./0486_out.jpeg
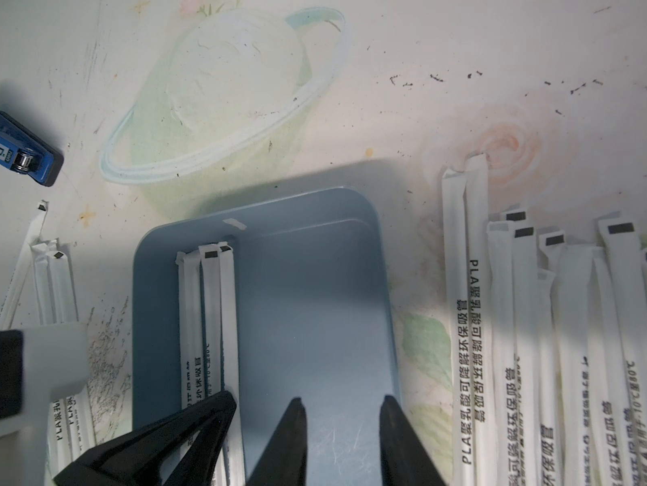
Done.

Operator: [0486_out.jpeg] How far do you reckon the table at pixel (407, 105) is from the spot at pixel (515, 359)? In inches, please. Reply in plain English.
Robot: A straight line from the table at pixel (407, 105) to the spot at pixel (515, 359) would be 6.9 inches long.
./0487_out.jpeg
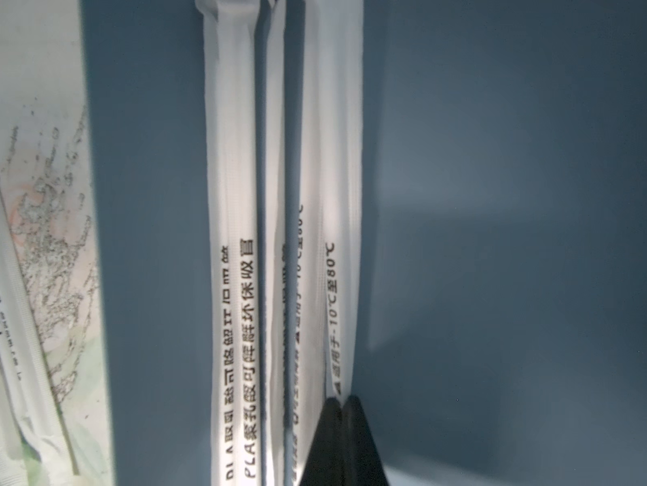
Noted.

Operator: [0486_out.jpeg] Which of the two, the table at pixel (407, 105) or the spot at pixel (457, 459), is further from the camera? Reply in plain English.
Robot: Between the table at pixel (407, 105) and the spot at pixel (457, 459), the object deeper in the scene is the table at pixel (407, 105).
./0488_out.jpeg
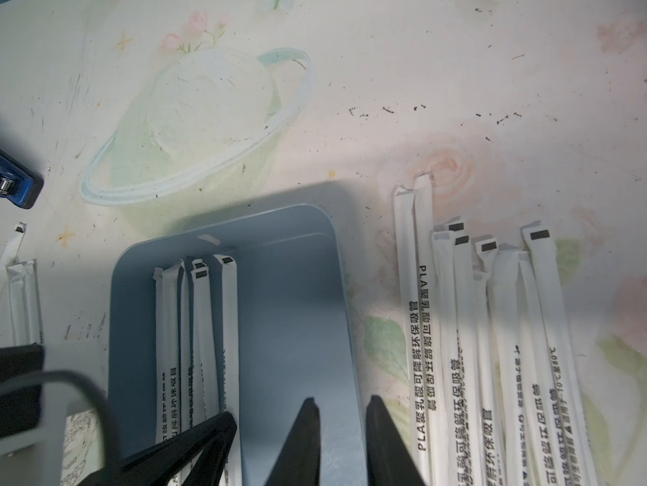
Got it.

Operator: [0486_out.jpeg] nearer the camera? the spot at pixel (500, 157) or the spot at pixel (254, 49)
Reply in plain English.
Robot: Looking at the spot at pixel (500, 157) and the spot at pixel (254, 49), the camera sits closer to the spot at pixel (500, 157).
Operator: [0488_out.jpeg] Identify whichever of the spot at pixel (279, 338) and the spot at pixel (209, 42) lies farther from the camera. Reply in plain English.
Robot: Comparing the spot at pixel (209, 42) and the spot at pixel (279, 338), the more distant object is the spot at pixel (209, 42).
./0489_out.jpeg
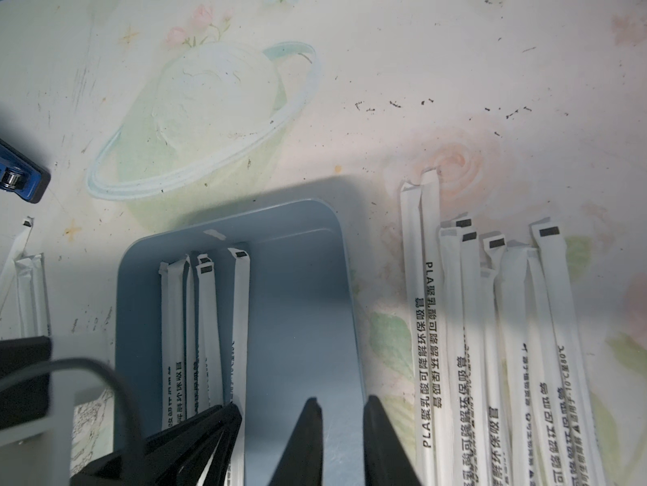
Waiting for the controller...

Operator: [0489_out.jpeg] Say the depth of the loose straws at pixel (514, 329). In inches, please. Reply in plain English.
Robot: The loose straws at pixel (514, 329) lie at roughly 6.6 inches from the camera.
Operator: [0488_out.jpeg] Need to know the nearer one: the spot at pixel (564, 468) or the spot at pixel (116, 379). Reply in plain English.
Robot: Between the spot at pixel (116, 379) and the spot at pixel (564, 468), the nearer to the camera turns out to be the spot at pixel (564, 468).
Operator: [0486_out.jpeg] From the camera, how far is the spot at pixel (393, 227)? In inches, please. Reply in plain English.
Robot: From the lens, the spot at pixel (393, 227) is about 7.6 inches away.
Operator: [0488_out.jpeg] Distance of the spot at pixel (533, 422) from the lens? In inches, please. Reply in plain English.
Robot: Along the camera's viewing axis, the spot at pixel (533, 422) is 6.4 inches out.
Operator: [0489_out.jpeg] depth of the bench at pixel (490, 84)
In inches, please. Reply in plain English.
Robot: The image puts the bench at pixel (490, 84) at a depth of 8.3 inches.
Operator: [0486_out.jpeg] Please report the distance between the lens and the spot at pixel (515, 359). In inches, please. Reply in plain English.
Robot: The camera sees the spot at pixel (515, 359) at a depth of 6.1 inches.
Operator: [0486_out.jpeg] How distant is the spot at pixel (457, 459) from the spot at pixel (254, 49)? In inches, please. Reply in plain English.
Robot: distance from the spot at pixel (254, 49) to the spot at pixel (457, 459) is roughly 13.3 inches
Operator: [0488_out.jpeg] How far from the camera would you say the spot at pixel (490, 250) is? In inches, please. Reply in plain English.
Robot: In camera coordinates, the spot at pixel (490, 250) has a depth of 7.3 inches.
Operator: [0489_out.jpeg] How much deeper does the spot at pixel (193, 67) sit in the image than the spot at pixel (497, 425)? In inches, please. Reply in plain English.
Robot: The range offset of the spot at pixel (193, 67) beyond the spot at pixel (497, 425) is 5.6 inches.
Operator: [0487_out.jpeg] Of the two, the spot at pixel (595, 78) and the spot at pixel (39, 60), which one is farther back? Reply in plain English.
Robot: Measured from the camera, the farther of the spot at pixel (595, 78) and the spot at pixel (39, 60) is the spot at pixel (39, 60).
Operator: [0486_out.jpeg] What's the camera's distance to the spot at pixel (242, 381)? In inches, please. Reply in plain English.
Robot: In camera coordinates, the spot at pixel (242, 381) has a depth of 8.4 inches.
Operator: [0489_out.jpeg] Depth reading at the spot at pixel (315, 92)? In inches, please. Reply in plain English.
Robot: Relative to the camera, the spot at pixel (315, 92) sits at a depth of 10.0 inches.
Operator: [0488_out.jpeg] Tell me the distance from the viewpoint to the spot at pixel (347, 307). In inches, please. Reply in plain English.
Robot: In camera coordinates, the spot at pixel (347, 307) has a depth of 8.2 inches.
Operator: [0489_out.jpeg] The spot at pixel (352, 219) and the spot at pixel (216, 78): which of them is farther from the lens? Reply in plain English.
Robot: From the camera's viewpoint, the farther of the spot at pixel (352, 219) and the spot at pixel (216, 78) is the spot at pixel (216, 78).
